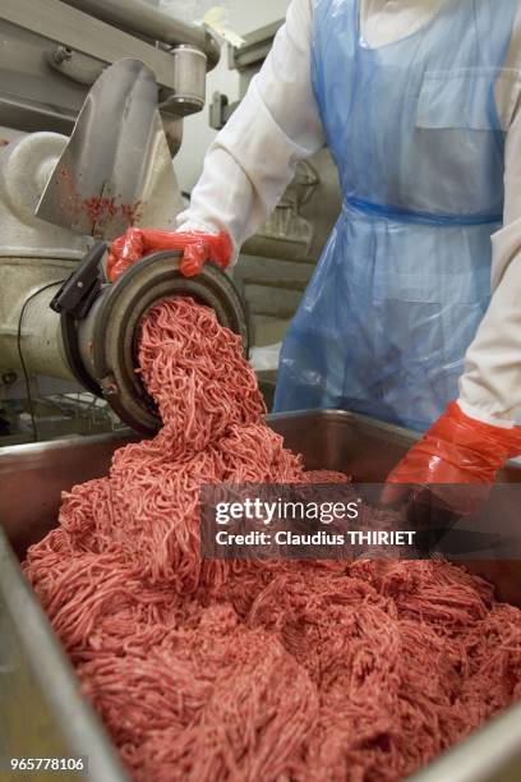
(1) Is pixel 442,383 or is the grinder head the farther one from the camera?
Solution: Pixel 442,383
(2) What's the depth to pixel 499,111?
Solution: 1.005 m
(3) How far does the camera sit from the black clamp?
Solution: 0.903 m
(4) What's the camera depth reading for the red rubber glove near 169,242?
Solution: 0.964 m
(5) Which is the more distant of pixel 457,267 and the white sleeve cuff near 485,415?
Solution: Pixel 457,267
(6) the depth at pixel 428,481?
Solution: 0.917 m
